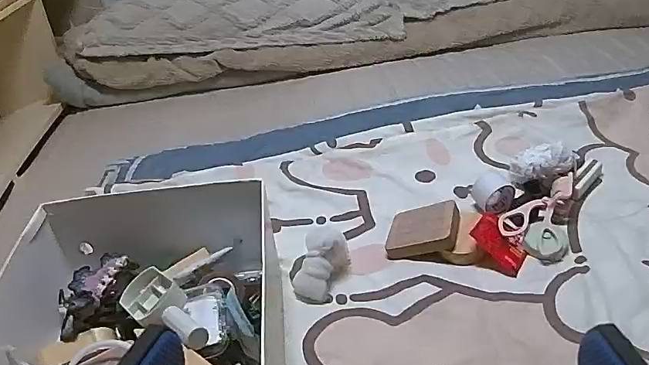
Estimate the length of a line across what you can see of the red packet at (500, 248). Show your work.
True size ≈ 6.7 cm
Opposite edges: (479, 219), (518, 271)
Size in the image = √((518 − 479)² + (271 − 219)²) = 65 px
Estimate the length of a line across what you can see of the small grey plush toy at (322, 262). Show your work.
True size ≈ 7.6 cm
Opposite edges: (310, 302), (334, 229)
Size in the image = √((334 − 310)² + (302 − 229)²) = 77 px
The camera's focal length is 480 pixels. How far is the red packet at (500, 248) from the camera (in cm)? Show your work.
Depth = focal length × true size / size in the image = 480 × 6.7 / 65 = 49.5 cm
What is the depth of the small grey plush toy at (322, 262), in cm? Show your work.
Depth = focal length × true size / size in the image = 480 × 7.6 / 77 = 47.4 cm
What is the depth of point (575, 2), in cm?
94.6
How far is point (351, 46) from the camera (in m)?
0.913
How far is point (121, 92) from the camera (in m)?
0.880
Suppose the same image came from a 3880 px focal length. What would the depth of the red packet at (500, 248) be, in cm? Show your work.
Depth = focal length × true size / size in the image = 3880 × 6.7 / 65 = 399.9 cm
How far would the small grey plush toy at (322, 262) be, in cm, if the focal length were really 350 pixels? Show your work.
Depth = focal length × true size / size in the image = 350 × 7.6 / 77 = 34.5 cm
